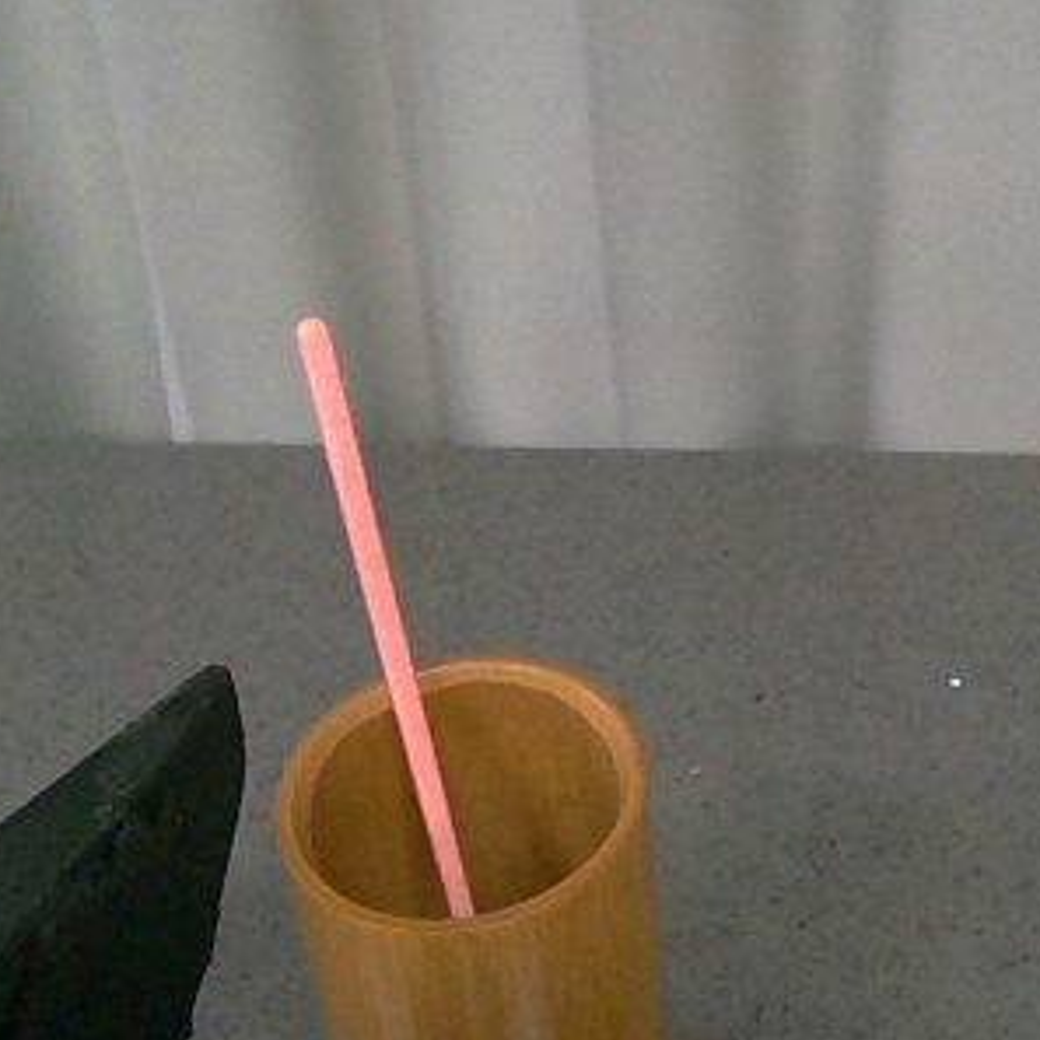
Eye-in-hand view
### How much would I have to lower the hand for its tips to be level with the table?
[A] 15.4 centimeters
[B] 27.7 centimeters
B

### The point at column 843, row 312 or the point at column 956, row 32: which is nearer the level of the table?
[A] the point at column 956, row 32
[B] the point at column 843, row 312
B

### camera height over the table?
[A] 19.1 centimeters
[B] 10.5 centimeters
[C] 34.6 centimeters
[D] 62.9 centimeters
C

